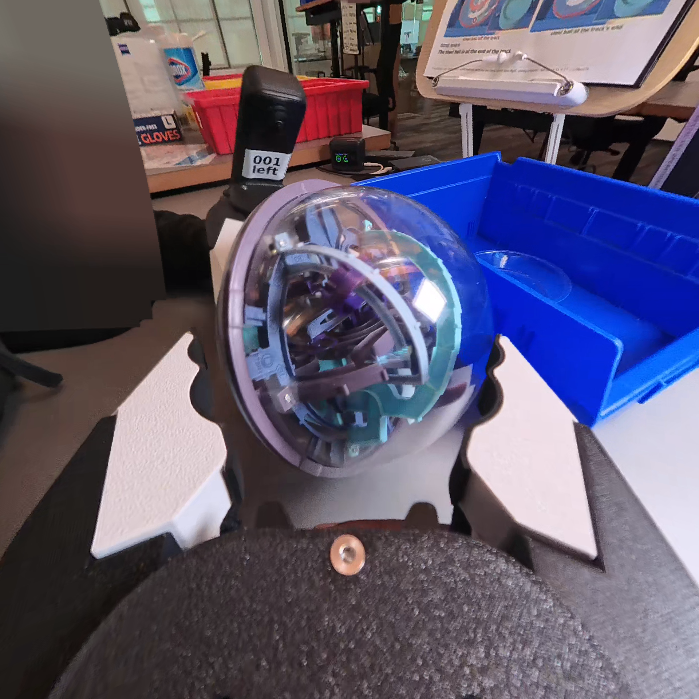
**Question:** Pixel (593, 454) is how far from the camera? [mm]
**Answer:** 71 mm

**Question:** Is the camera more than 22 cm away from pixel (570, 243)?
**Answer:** Yep

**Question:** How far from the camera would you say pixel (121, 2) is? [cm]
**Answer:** 463.0 cm

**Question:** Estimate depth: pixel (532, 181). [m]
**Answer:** 0.341 m

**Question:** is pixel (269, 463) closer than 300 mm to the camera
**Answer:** Yep

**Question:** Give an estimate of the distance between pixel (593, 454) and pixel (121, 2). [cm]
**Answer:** 803.7 cm

